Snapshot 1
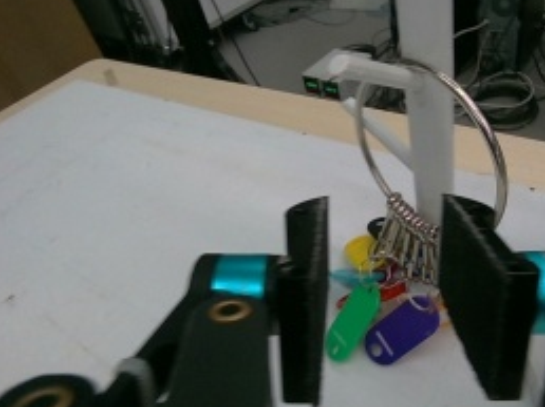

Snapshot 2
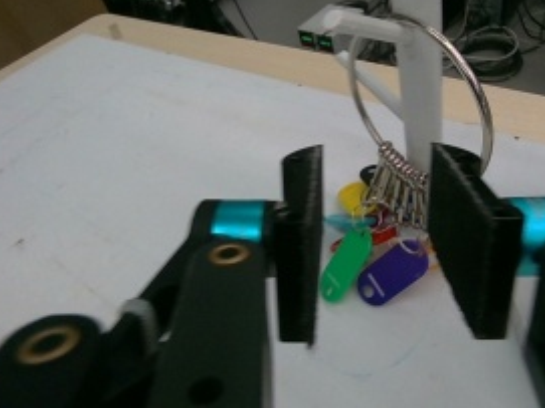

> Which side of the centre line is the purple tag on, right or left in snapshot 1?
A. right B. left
A.
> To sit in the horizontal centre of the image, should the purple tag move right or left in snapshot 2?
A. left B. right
A.
